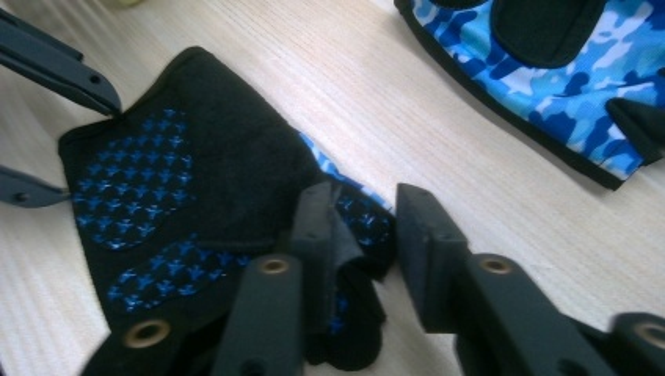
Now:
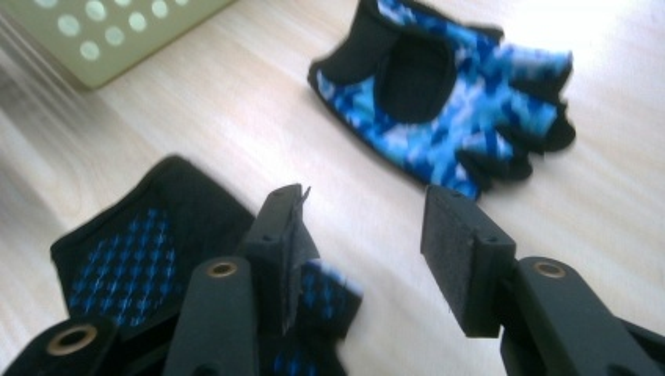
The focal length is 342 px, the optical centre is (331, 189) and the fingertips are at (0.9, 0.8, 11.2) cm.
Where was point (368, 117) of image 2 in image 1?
[479, 51]
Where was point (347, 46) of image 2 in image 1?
out of view
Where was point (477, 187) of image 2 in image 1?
[642, 156]
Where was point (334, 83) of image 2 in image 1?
[438, 4]
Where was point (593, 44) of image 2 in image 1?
out of view
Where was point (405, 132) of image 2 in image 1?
[529, 74]
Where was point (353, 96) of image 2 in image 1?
[462, 22]
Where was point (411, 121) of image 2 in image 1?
[537, 60]
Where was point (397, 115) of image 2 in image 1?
[518, 51]
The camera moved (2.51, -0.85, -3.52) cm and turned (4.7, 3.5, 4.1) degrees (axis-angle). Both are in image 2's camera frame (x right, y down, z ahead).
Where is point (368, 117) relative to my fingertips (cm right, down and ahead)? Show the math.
Same point in image 1: (479, 51)
Lens distortion: small
Without the rotation = (479, 51) rotated by (-4.7, -3.5, -4.1) degrees = (442, 76)
Disparity in x = 442 - 368 = 74 px
Pixels from centre = 442 - 331 = 111 px
Depth = (focal length · move right - pixels from centre · move ahead) / disparity = (342 · 2.51 - 111 · (-3.52)) / 74 = (858.42 - (-390.72)) / 74 = 1249.14 / 74 = 16.9 cm
Right of the camera = (x - centre x) · depth / focal length = (368 - 331) · 16.9 / 342 = 1.8 cm
Down from the camera = (y - centre y) · depth / focal length = (117 - 189) · 16.9 / 342 = -3.6 cm
From the fingertips = (right, down, depth) - fingertips = (1.8, -3.6, 16.9) - (0.9, 0.8, 11.2) = (0.9, -4.4, 5.7) cm
Between the fingers? no
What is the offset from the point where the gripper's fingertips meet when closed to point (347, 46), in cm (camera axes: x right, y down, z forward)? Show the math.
Same point in image 1: out of view, so can't triangulate
Depth by eye ≈ 17.3 cm
Right of the camera = (x - centre x) · depth / focal length = (347 - 331) · 17.3 / 342 = 0.8 cm
Down from the camera = (y - centre y) · depth / focal length = (46 - 189) · 17.3 / 342 = -7.2 cm
From the fingertips = (right, down, depth) - fingertips = (0.8, -7.2, 17.3) - (0.9, 0.8, 11.2) = (-0.1, -8.0, 6.1) cm
Between the fingers? no
